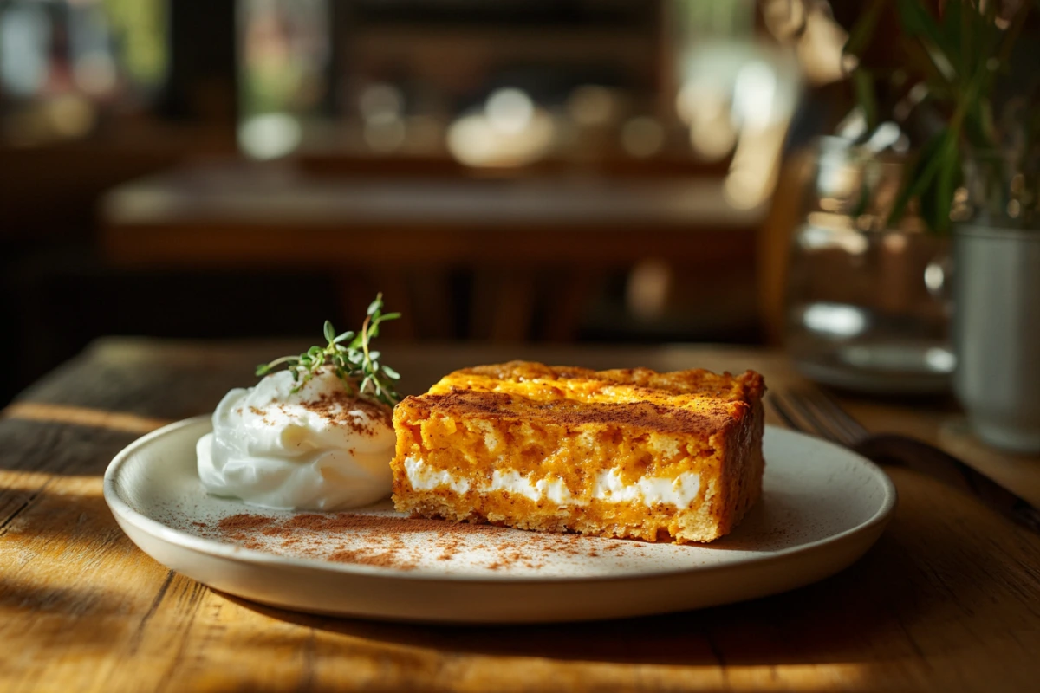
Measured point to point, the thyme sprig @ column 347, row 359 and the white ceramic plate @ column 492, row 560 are one hundred eleven millimetres apart.
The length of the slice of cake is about one hundred seven millimetres.
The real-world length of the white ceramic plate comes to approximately two hundred five millimetres.
